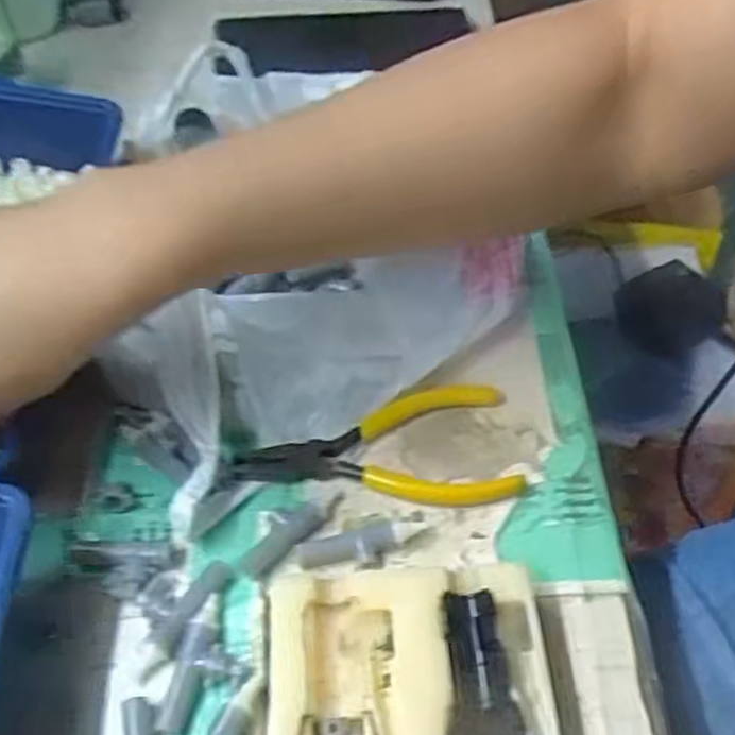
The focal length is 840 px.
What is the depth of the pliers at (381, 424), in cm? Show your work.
Opposite edges: (224, 476), (528, 478)
Real size across the line of sight ≈ 12.3 cm
Apparent size = √((528 − 224)² + (478 − 476)²) = 304 px
Distance = focal length × real size ÷ apparent size = 840 × 12.3 ÷ 304 = 34.0 cm
